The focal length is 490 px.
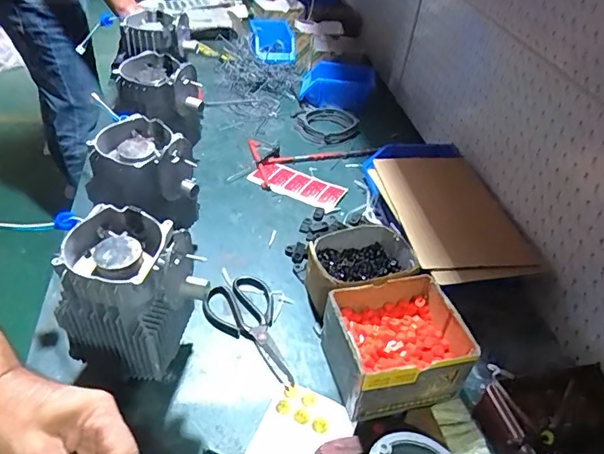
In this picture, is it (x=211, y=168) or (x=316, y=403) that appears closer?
(x=316, y=403)

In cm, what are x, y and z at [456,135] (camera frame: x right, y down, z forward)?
(30.8, -18.3, 100.6)

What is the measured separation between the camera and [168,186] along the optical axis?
0.681 metres

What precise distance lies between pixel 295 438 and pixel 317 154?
63.1cm

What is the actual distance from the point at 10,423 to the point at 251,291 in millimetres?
443

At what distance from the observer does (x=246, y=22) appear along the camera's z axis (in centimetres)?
144.9

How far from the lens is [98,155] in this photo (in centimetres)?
65.6

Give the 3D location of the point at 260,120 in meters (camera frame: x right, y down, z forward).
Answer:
(-0.102, -0.257, 1.176)

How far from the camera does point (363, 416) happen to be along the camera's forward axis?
0.610 meters

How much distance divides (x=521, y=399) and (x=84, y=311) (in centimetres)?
56.8

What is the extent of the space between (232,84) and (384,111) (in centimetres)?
39.3

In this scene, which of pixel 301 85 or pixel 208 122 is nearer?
pixel 208 122

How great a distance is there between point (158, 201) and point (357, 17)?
42.25 inches

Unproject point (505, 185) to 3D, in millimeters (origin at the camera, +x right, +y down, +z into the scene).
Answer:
(354, -72, 881)

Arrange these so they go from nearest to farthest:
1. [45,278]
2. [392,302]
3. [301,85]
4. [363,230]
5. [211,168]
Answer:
[392,302], [363,230], [211,168], [301,85], [45,278]

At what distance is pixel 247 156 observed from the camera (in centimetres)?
104.1

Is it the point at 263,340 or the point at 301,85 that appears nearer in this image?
the point at 263,340

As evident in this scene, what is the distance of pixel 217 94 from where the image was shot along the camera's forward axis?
1.264 m

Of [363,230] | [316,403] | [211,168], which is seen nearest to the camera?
[316,403]

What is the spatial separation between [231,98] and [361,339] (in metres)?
0.824

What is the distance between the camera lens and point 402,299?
0.686m

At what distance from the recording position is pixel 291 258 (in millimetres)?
827

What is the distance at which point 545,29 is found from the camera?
733mm
